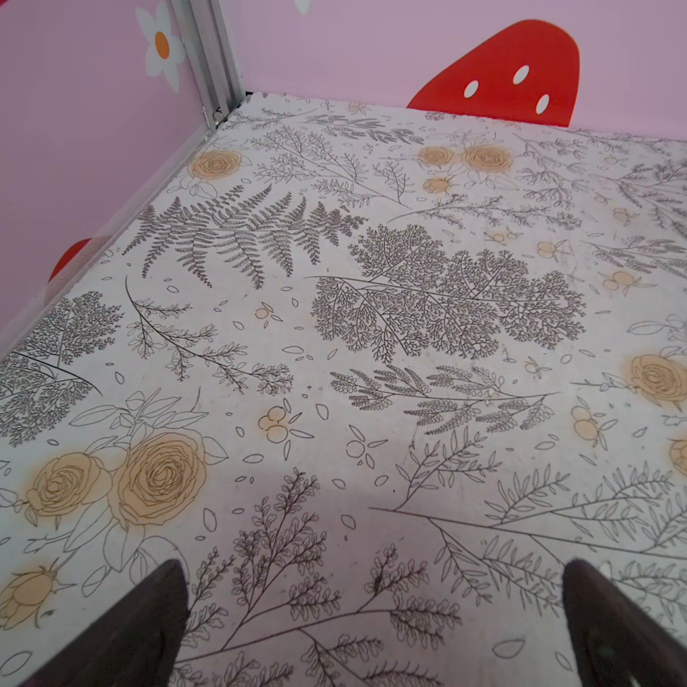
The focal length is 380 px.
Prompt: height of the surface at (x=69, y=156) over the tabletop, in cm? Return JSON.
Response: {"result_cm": 1.9}

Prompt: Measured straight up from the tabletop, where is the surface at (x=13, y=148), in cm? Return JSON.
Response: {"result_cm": 3.7}

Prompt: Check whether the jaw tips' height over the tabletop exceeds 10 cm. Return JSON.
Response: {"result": false}

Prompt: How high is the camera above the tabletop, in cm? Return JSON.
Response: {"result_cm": 15.8}

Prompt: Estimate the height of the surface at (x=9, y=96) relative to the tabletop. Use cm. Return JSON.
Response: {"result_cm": 5.8}

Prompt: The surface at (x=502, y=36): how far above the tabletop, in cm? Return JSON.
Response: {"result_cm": 4.4}

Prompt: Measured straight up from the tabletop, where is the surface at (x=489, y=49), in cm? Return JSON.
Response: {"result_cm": 3.5}

